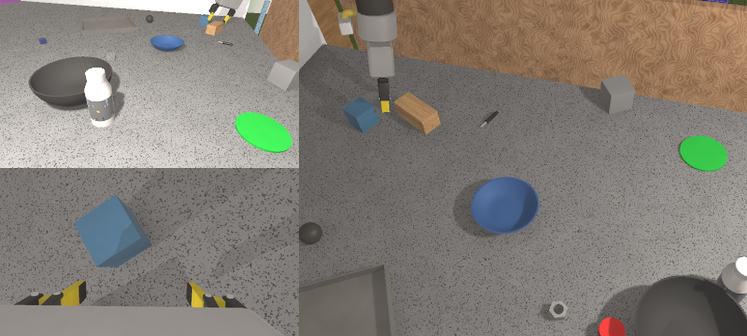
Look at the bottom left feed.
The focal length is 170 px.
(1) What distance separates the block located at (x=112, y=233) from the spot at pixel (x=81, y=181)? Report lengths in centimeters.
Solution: 11.1
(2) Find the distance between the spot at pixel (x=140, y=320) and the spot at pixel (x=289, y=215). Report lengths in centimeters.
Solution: 17.7
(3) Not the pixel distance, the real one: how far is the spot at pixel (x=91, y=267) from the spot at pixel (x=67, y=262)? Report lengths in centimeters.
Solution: 3.2
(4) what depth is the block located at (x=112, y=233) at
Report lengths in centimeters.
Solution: 14.8
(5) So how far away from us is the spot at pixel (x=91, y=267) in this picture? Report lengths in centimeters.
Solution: 20.0
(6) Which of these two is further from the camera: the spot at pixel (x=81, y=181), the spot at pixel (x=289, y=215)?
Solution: spot at pixel (x=81, y=181)
